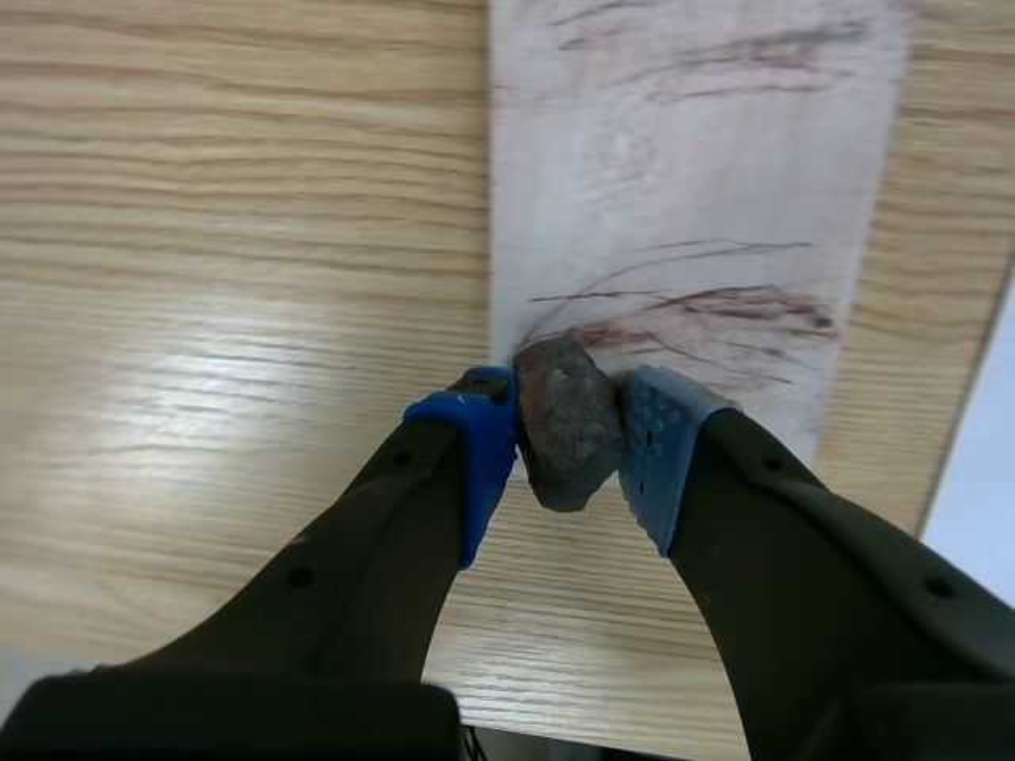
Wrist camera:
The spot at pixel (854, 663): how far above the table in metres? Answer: 0.056 metres
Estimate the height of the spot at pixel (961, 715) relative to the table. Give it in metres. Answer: 0.077 metres
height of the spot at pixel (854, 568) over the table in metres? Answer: 0.052 metres
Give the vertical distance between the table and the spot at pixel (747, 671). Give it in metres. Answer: 0.040 metres
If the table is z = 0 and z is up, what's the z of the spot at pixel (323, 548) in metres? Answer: 0.057 metres
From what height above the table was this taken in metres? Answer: 0.117 metres
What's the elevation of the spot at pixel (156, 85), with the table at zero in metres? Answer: 0.000 metres
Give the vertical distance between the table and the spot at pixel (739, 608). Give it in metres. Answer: 0.036 metres
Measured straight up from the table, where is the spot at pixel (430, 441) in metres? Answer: 0.031 metres
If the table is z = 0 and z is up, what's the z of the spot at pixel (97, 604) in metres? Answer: 0.000 metres
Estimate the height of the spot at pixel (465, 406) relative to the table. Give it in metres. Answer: 0.021 metres
